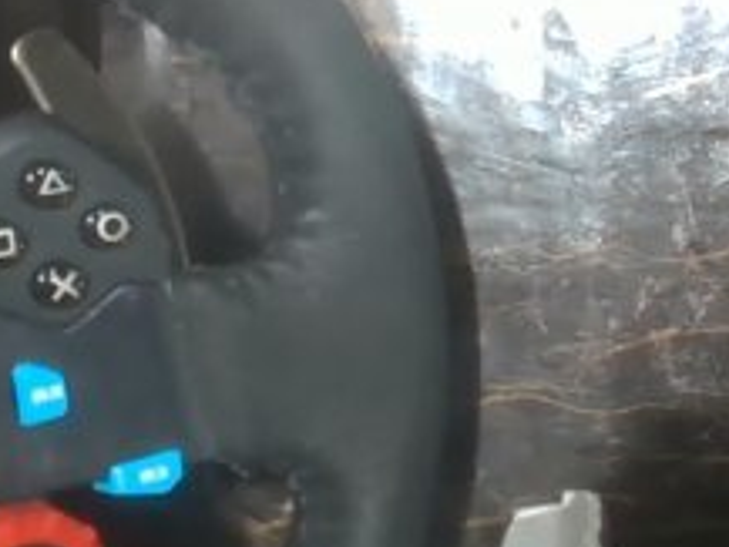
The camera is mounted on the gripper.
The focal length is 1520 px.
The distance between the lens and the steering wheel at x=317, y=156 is 33.3 cm.
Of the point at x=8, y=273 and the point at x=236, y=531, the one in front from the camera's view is the point at x=8, y=273.
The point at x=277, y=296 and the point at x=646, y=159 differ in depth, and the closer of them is the point at x=277, y=296.
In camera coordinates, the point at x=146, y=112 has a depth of 43.5 cm.
